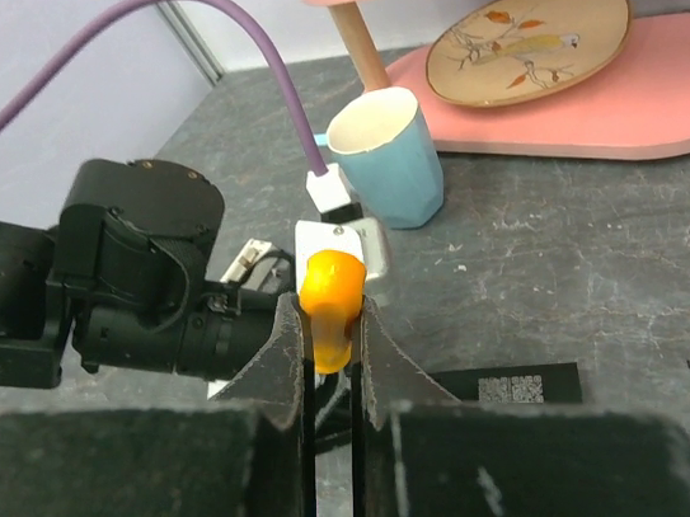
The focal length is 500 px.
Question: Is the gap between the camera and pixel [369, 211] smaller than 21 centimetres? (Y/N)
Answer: N

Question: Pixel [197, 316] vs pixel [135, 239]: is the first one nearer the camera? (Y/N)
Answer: N

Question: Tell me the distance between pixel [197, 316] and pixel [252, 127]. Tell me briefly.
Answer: Approximately 53 centimetres.

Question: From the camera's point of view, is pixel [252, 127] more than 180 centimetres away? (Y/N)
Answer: N

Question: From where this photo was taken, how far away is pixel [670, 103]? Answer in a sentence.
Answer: It's about 39 centimetres away.

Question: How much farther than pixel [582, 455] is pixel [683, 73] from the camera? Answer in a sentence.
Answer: My estimate is 37 centimetres.

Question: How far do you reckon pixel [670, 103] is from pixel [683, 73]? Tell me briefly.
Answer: Close to 4 centimetres.

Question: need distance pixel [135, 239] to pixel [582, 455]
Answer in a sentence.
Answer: I'd say 21 centimetres.

